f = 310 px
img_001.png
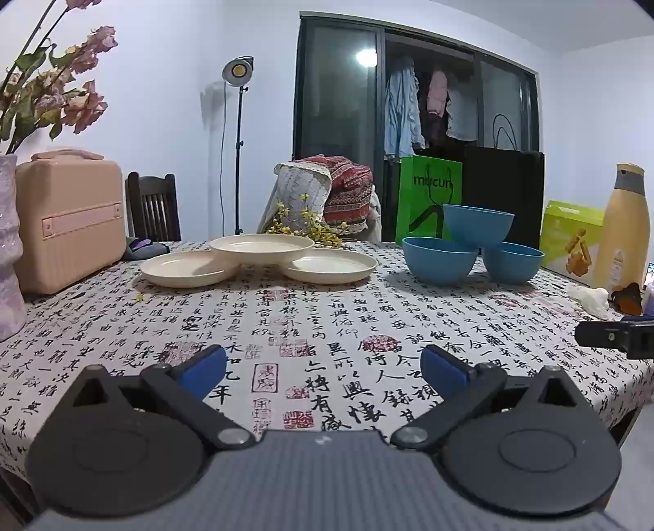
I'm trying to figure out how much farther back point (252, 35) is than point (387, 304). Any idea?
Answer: 1287mm.
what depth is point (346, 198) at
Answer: Estimated at 1343mm.
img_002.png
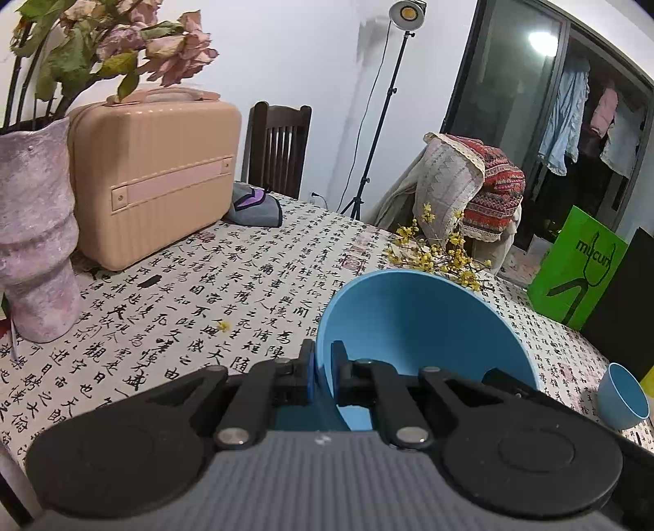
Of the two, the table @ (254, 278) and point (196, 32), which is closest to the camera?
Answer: Point (196, 32) is closer.
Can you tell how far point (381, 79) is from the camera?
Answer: About 1491mm from the camera.
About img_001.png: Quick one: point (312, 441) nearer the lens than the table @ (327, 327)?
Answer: yes
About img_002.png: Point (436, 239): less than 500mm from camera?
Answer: no
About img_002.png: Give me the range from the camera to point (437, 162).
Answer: Its depth is about 1068mm.
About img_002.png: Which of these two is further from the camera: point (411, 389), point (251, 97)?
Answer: Point (251, 97) is farther.
